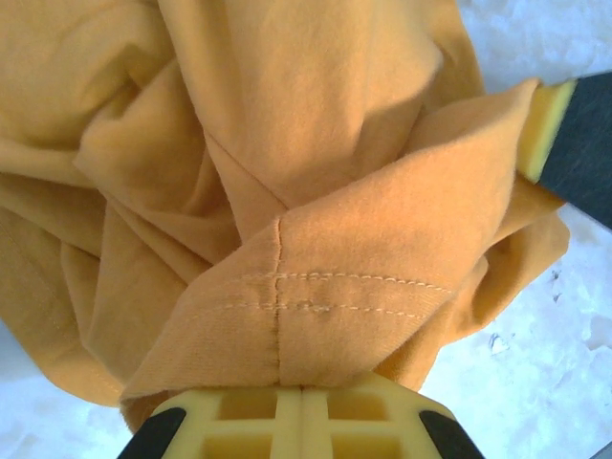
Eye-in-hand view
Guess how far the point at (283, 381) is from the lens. 0.073 m
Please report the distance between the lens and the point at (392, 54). 0.119 m
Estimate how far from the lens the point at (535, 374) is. 0.261 m
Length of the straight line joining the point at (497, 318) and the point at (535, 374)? 0.050 m
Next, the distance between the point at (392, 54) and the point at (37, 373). 0.191 m
